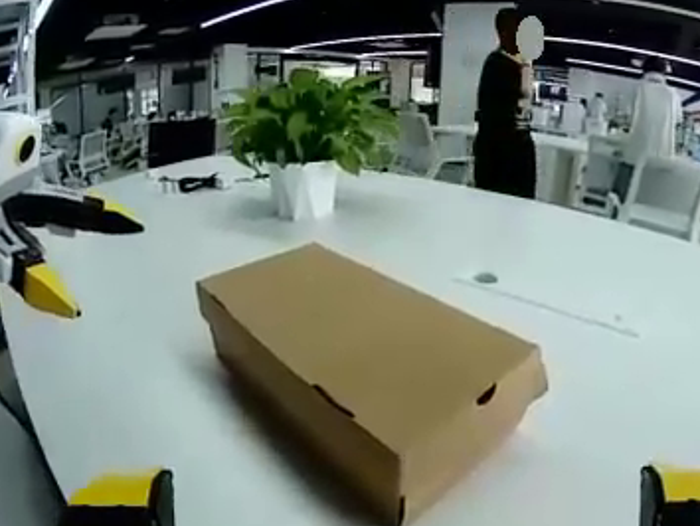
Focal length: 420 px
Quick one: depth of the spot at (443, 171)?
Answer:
316.5 cm.
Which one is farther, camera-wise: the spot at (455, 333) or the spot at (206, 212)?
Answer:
The spot at (206, 212), by depth.
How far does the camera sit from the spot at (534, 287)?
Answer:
The camera is 58.8 cm from the spot at (534, 287).
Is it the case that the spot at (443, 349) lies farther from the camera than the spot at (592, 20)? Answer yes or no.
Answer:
No.
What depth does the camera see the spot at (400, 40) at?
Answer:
That's 597.8 cm.
